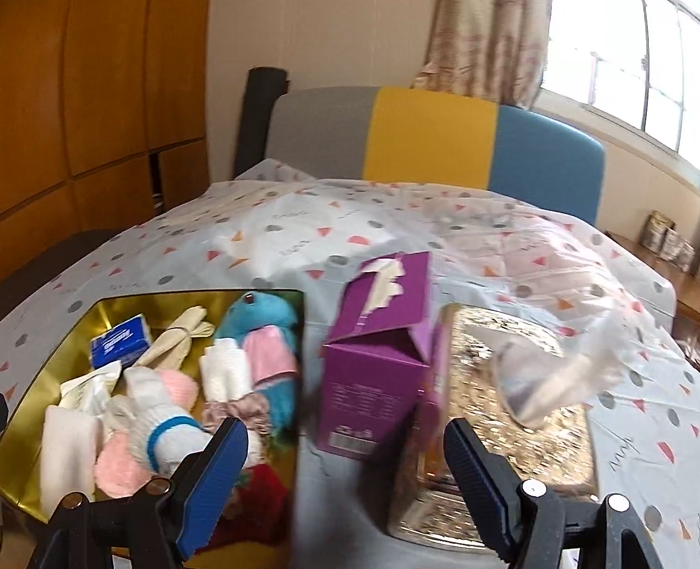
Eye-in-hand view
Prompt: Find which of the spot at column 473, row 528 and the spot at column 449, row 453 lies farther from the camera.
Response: The spot at column 473, row 528

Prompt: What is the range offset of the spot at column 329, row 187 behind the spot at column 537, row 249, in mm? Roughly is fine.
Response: 342 mm

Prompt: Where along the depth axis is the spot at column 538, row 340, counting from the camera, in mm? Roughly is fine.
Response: 218 mm

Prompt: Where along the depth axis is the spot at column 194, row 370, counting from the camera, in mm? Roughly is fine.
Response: 294 mm

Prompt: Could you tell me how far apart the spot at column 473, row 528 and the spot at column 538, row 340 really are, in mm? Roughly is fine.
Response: 147 mm

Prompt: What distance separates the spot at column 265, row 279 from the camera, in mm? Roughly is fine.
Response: 446 mm

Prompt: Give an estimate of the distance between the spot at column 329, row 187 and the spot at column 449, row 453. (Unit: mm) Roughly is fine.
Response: 872 mm

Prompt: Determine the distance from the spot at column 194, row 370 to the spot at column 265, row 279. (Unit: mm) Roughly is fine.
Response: 182 mm

